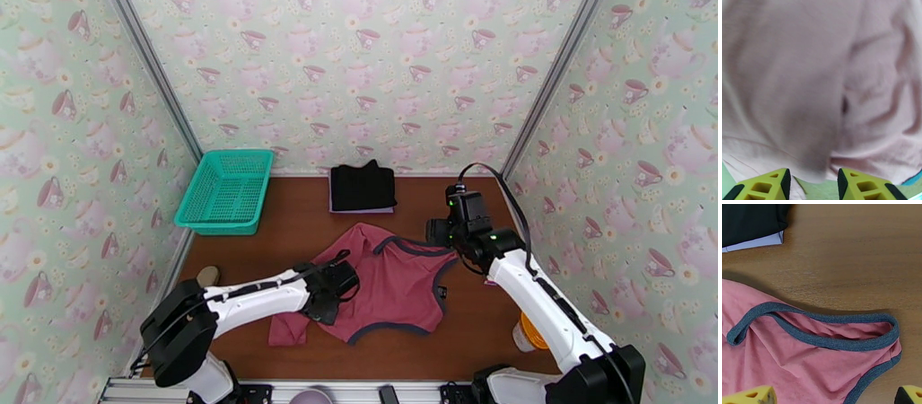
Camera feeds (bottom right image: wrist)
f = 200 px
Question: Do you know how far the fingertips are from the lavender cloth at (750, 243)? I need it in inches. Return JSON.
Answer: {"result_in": 12.9}

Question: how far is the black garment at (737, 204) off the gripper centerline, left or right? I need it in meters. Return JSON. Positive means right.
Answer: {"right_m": -0.200}

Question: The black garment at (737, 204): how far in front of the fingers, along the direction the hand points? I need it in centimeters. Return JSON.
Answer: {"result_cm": 30.6}

